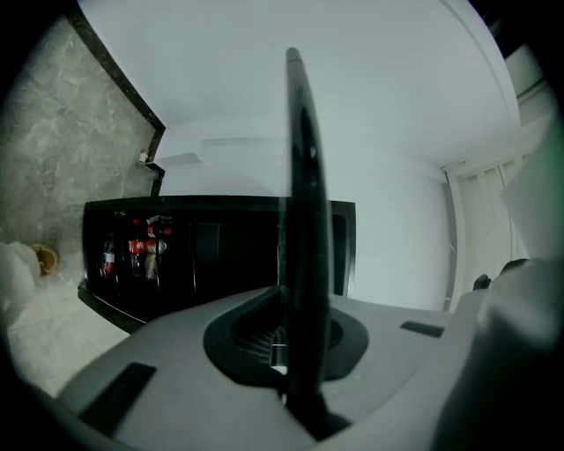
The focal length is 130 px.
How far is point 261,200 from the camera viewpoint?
0.297 m

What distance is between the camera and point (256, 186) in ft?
2.298

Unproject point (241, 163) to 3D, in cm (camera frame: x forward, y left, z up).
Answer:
(69.8, 23.1, 34.7)

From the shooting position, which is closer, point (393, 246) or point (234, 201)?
point (234, 201)

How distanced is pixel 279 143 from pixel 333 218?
0.628 m

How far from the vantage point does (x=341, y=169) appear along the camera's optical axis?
28.16 inches

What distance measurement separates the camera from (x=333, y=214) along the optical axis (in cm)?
31.2

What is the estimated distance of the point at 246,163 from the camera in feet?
2.295

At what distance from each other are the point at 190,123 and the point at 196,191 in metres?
0.461

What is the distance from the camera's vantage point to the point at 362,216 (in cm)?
72.1

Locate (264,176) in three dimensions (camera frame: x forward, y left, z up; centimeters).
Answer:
(70.5, 9.3, 26.5)

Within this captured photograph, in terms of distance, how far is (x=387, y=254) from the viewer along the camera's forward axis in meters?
0.729

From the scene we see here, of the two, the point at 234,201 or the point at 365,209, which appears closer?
the point at 234,201

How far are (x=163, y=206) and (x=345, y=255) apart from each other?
47.5cm

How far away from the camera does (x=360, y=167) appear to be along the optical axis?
729 mm

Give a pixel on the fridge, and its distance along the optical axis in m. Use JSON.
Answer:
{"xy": [220, 247], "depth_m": 0.547}

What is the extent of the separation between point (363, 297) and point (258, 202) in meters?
0.859
